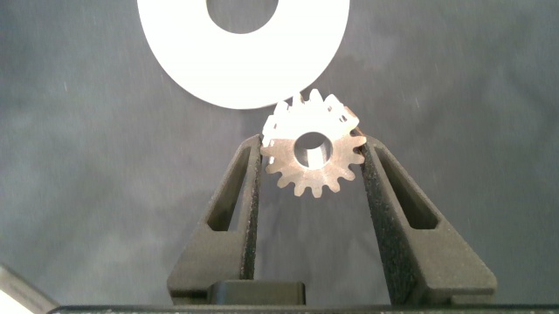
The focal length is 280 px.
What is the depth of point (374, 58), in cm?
18.9
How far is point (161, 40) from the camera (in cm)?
18.5
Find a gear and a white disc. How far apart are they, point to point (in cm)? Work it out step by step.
Gear: pixel (317, 119), depth: about 10.4 cm
White disc: pixel (243, 71), depth: about 18.6 cm
Gap in the image plane: about 5.8 cm
Depth gap = 18.6 - 10.4 = 8.2 cm
Distance = sqrt(gap in the image plane^2 + depth gap^2) = sqrt(5.8^2 + 8.2^2) = 10.0 cm
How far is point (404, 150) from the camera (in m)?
0.20
